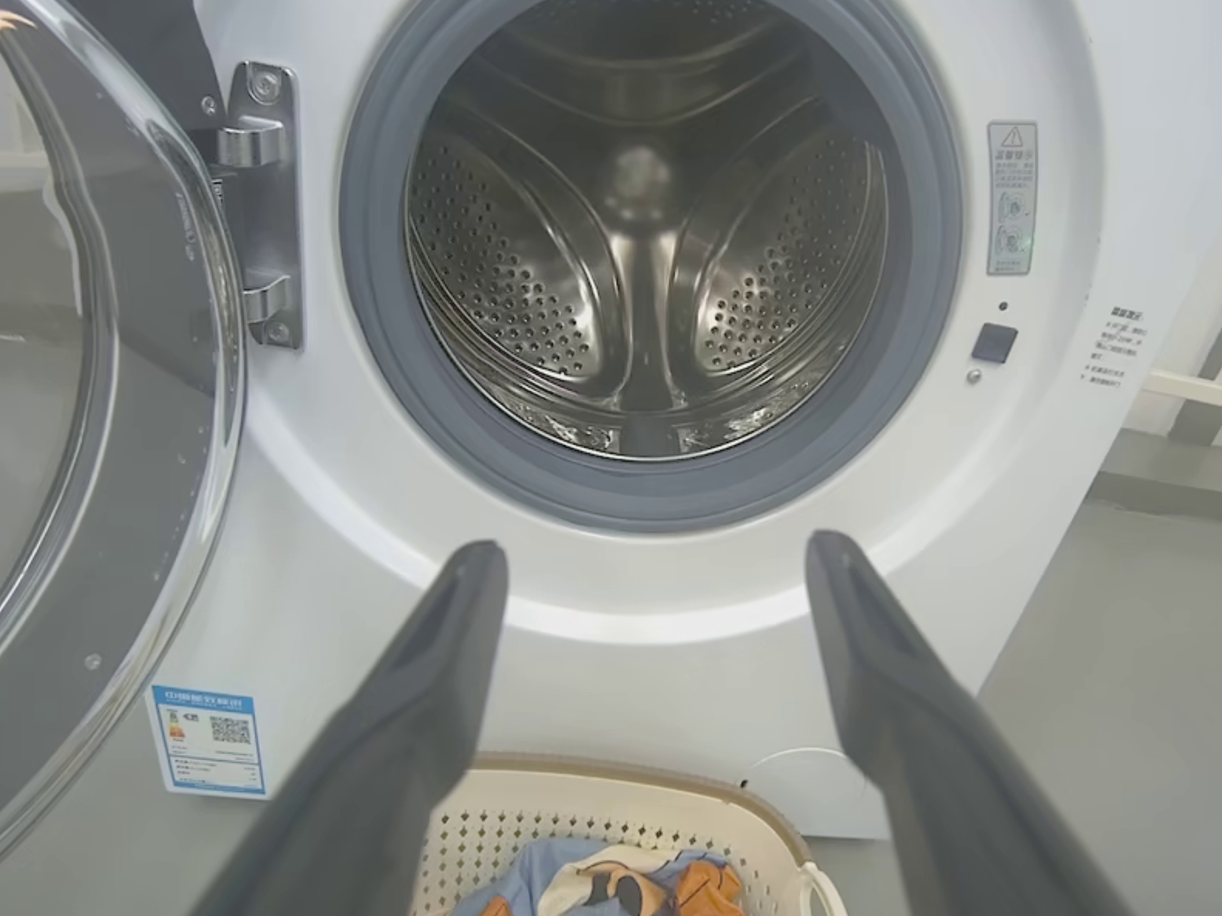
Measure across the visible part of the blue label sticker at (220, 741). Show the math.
True size ~ 6.9 cm
Opposite edges: (158, 741), (258, 741)
Size in pixels = 258 - 158 = 100 px
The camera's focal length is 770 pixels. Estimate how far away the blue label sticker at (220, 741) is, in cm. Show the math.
Distance from the camera = focal length * true size / size in pixels = 770 * 6.9 / 100 = 53.1 cm
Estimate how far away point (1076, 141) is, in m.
0.373
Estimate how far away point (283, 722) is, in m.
0.508
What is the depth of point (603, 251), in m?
0.688
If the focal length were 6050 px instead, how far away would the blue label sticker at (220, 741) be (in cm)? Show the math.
Distance from the camera = focal length * true size / size in pixels = 6050 * 6.9 / 100 = 417.4 cm
